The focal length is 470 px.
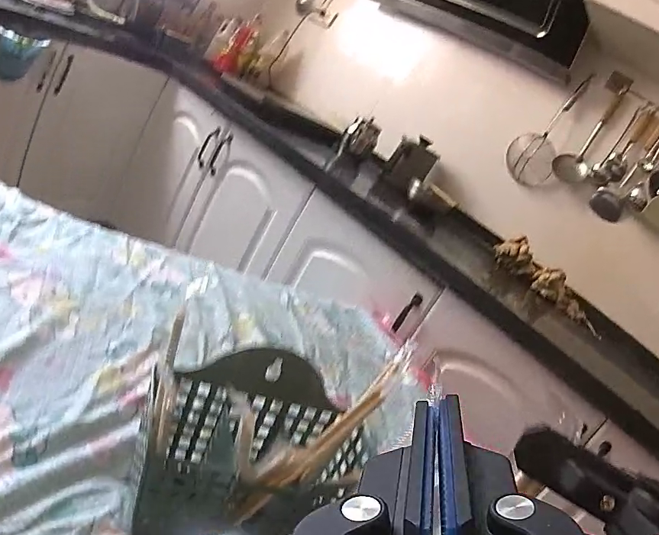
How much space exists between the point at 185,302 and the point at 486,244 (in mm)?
960

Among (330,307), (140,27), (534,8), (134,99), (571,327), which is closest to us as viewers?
(330,307)

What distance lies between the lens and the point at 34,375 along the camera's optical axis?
1.228ft

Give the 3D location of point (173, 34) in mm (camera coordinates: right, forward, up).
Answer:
(-652, 1631, 909)

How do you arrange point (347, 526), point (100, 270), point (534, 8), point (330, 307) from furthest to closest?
1. point (534, 8)
2. point (330, 307)
3. point (100, 270)
4. point (347, 526)

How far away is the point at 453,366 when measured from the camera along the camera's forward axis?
33.55 inches

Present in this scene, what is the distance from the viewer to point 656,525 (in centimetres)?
9.8

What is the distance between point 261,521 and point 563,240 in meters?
1.199

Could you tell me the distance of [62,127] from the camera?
1.303 m

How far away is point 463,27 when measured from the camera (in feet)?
4.493

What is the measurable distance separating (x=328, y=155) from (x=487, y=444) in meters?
0.835

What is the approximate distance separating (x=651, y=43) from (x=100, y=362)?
1310 millimetres

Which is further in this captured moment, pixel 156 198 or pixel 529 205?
pixel 156 198

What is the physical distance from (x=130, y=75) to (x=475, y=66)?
113.9cm

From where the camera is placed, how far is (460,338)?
84.6 centimetres

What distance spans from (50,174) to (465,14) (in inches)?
57.31

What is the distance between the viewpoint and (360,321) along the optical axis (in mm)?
844

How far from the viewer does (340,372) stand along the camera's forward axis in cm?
65.8

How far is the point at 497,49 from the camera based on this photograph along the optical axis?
4.327 ft

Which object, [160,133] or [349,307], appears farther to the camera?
[160,133]

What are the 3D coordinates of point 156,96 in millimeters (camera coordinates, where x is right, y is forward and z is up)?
(-619, 1490, 589)

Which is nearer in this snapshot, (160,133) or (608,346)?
(608,346)

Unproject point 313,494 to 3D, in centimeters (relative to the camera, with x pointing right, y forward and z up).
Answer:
(-1.7, 30.9, -16.0)
